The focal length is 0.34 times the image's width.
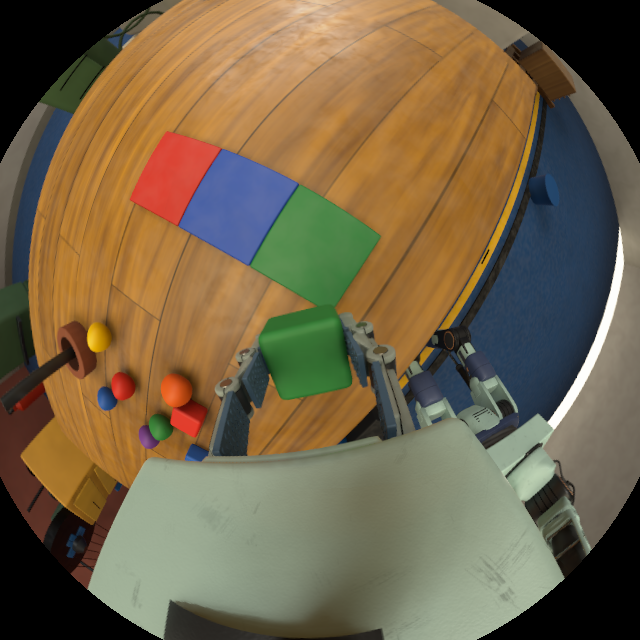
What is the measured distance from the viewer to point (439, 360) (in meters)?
1.347

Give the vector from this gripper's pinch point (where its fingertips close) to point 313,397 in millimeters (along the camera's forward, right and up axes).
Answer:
(180, 0, -112)

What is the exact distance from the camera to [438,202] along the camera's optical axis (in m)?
0.256

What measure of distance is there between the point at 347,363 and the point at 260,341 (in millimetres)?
64

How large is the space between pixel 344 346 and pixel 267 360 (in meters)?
0.055

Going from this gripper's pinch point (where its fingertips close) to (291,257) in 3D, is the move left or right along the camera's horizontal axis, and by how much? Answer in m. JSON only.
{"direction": "left", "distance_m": 0.026}

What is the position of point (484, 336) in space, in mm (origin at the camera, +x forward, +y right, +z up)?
(1340, 1292, -130)

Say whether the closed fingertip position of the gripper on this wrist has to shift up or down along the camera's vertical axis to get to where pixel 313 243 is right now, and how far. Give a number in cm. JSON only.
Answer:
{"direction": "up", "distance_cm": 11.9}

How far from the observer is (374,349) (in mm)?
112

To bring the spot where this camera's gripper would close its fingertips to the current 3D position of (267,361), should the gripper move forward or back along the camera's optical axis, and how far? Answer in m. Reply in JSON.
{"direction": "back", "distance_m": 0.022}

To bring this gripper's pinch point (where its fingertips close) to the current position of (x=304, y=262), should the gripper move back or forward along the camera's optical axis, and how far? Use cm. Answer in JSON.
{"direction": "forward", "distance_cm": 10.3}

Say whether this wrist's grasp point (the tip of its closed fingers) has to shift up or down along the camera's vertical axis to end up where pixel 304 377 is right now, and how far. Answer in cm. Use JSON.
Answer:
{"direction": "down", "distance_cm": 2.2}

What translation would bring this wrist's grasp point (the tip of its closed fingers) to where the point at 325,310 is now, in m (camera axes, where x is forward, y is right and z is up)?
(-0.009, 0.015, 0.027)

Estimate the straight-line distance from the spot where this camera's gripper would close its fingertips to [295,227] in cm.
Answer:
16.5

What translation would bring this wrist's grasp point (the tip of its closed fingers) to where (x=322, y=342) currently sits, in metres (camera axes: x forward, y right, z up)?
(-0.025, 0.013, 0.005)

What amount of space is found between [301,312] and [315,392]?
0.208 feet

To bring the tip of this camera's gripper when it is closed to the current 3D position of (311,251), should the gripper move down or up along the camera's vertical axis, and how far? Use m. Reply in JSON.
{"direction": "up", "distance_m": 0.109}

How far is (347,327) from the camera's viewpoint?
0.501 ft

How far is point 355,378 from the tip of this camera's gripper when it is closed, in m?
0.201

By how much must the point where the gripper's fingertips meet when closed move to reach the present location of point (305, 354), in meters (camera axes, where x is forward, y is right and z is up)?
(-0.023, 0.001, -0.003)
